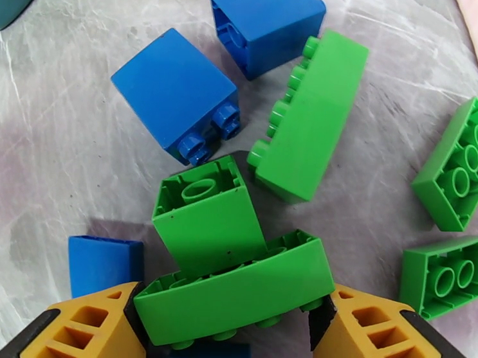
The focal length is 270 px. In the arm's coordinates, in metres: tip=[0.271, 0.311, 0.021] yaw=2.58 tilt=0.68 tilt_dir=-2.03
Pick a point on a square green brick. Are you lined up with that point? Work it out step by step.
Square green brick: pixel (205, 221)
Spot straight below the gripper: (233, 298)
Error right in the image ≈ -0.007 m
Error up in the image ≈ 0.030 m
Image right, in the arm's axes = (cos(yaw), sin(yaw)) = (cos(2.58), sin(2.58)) = (-0.846, 0.533)
Image up, in the arm's axes = (-sin(yaw), cos(yaw)) = (-0.533, -0.846)
Move = error right × image right + error up × image up = -0.007 × (-0.846, 0.533) + 0.030 × (-0.533, -0.846) = (-0.010, -0.029) m
Target = tip + move = (0.271, 0.311) + (-0.010, -0.029) = (0.261, 0.282) m
Distance to move = √((-0.010)² + (-0.029)²) = 0.031 m
Lined up (within 0.02 m)? 0.031 ≥ 0.02, so no
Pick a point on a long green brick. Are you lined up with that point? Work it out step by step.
Long green brick: pixel (444, 184)
Spot straight below the gripper: (233, 298)
Error right in the image ≈ 0.094 m
Error up in the image ≈ 0.038 m
Image right, in the arm's axes = (cos(yaw), sin(yaw)) = (cos(2.58), sin(2.58)) = (-0.846, 0.533)
Image up, in the arm's axes = (-sin(yaw), cos(yaw)) = (-0.533, -0.846)
Move = error right × image right + error up × image up = 0.094 × (-0.846, 0.533) + 0.038 × (-0.533, -0.846) = (-0.100, 0.018) m
Target = tip + move = (0.271, 0.311) + (-0.100, 0.018) = (0.171, 0.329) m
Distance to move = √((-0.100)² + 0.018²) = 0.102 m
Lined up (within 0.02 m)? 0.102 ≥ 0.02, so no
